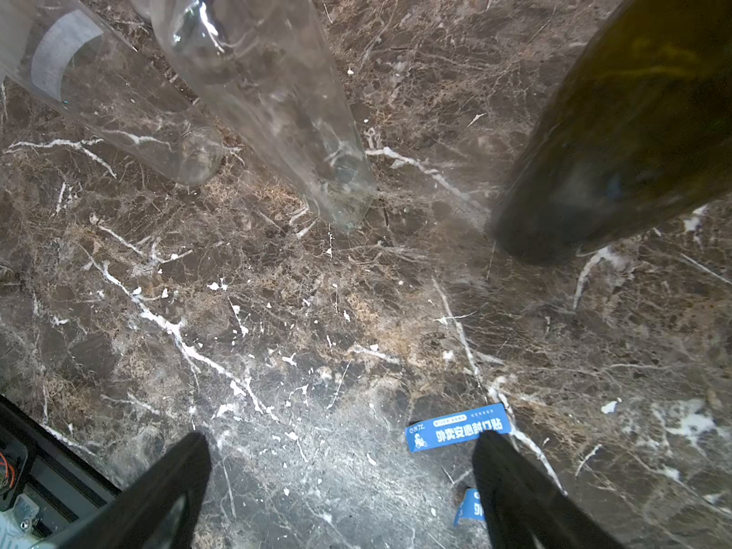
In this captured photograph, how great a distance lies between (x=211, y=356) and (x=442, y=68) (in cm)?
34.7

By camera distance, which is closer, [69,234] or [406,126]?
[406,126]

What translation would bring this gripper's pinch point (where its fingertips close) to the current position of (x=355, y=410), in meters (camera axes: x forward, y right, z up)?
(0.172, -0.003, -0.060)

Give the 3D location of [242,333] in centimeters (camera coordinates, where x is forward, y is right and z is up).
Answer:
(29.7, -12.4, -5.5)

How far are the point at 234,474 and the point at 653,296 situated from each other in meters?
0.370

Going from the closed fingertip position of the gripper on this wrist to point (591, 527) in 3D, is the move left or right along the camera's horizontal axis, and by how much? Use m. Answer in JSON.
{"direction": "right", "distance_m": 0.052}

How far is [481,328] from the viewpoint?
25.9cm

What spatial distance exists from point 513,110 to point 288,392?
12.18 inches

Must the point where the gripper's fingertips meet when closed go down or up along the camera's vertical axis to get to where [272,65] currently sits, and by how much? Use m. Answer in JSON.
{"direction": "up", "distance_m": 0.126}

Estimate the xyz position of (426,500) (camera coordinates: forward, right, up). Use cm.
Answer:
(24.8, 4.6, -16.6)

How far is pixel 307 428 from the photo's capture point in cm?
27.3

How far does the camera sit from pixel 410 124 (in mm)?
296

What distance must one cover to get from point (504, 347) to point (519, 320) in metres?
0.023

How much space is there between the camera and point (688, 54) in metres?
0.091

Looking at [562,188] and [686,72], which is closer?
[686,72]

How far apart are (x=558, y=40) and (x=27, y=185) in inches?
25.68

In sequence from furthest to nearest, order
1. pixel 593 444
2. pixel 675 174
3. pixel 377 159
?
pixel 377 159, pixel 593 444, pixel 675 174

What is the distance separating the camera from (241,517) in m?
0.272

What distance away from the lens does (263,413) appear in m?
0.282

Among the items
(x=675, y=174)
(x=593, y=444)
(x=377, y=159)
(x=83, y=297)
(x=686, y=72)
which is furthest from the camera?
(x=83, y=297)

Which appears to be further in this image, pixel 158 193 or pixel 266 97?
pixel 158 193

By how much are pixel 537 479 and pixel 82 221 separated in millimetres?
502

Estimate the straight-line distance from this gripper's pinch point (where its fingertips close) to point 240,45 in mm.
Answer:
131

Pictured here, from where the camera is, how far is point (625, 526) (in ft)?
0.739

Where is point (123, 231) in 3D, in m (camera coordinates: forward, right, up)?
(0.344, -0.291, 0.048)

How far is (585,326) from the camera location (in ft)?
0.810

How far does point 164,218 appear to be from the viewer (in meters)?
0.335
